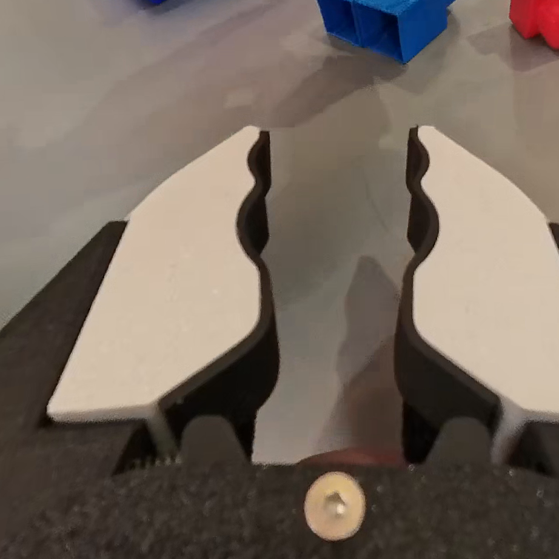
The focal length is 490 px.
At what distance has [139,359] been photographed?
0.075 metres

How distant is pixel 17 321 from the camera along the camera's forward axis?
82mm

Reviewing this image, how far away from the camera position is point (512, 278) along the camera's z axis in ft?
0.258

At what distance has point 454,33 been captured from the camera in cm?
23.8

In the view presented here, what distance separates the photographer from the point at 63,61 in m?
0.352

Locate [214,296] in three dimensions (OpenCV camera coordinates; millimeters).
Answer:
(-10, 1, 81)

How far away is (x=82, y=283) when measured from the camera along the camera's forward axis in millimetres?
86

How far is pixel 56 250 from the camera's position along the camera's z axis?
0.850ft

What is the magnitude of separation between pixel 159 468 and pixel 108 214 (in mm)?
219

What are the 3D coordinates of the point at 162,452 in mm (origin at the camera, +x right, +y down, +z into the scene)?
(-15, 21, 74)

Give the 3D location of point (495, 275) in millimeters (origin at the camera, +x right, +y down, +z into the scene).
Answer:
(36, -1, 79)

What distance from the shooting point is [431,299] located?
77 mm

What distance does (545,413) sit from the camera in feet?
0.208

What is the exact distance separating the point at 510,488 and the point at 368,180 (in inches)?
6.86
